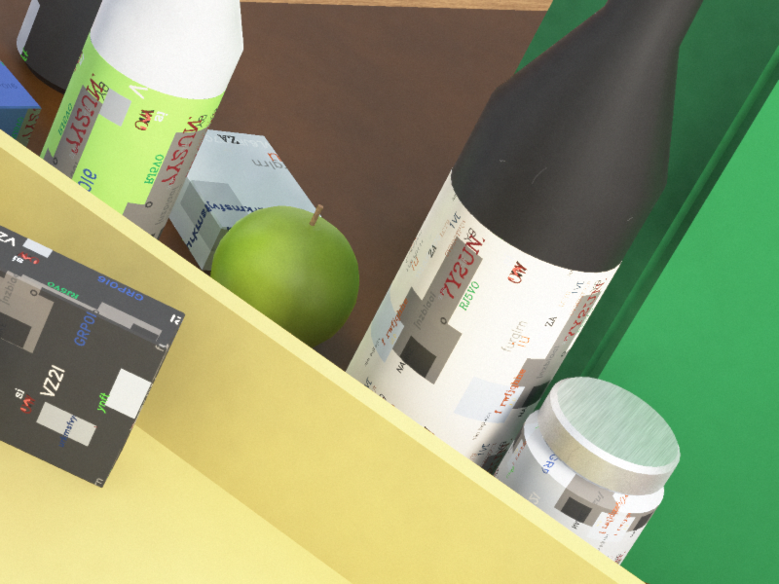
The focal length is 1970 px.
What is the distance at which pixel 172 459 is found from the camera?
0.796 meters

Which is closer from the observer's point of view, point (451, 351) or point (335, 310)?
point (451, 351)

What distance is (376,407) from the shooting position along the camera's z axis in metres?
0.754

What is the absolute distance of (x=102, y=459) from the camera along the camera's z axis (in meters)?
0.755

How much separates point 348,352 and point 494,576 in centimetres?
20.2

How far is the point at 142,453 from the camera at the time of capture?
0.791 m

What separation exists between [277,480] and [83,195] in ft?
0.454

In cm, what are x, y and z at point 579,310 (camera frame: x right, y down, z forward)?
(7.4, 0.7, 76.5)

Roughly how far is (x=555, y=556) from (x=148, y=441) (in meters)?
0.176

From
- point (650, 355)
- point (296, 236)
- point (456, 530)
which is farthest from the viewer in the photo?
point (296, 236)

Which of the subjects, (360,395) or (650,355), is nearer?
(360,395)

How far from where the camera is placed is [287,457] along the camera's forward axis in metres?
0.776

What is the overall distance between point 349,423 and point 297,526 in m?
0.054

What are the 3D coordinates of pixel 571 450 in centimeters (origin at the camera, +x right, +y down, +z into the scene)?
(6.9, 6.0, 74.9)

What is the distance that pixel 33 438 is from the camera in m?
0.755

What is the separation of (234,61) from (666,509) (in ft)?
0.879

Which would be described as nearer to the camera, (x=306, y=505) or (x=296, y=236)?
(x=306, y=505)

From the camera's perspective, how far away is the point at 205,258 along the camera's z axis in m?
0.927

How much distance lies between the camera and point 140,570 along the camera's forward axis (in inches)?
28.84

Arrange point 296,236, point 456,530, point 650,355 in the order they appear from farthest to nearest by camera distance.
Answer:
1. point 296,236
2. point 650,355
3. point 456,530

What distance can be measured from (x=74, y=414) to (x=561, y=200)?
20.1 centimetres

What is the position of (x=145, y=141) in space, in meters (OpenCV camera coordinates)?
(-0.102, -0.063, 0.824)

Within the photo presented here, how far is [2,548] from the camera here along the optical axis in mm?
710
